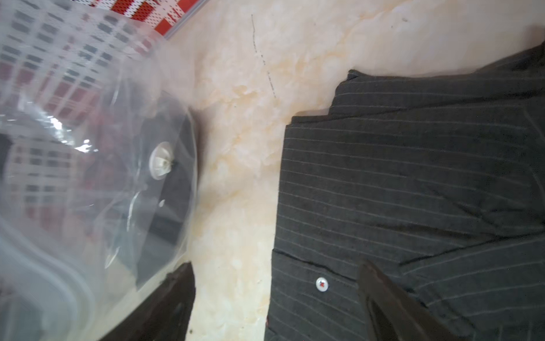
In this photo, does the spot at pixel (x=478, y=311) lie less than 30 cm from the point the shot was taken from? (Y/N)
Y
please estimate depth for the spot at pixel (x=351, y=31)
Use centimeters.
22.1 cm
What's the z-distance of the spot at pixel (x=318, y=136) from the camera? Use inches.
8.2 in
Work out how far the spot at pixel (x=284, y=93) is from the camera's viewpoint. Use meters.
0.257 m
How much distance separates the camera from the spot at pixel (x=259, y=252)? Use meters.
0.246 m
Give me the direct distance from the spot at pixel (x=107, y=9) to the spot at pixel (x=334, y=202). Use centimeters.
58.7 cm
